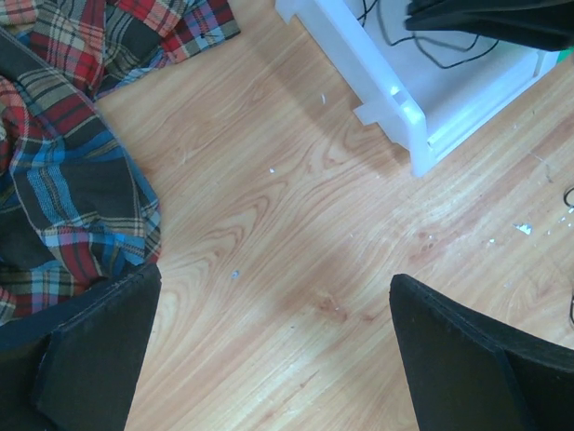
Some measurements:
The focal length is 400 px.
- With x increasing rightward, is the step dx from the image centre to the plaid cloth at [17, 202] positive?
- no
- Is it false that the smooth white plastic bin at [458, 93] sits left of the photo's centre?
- yes
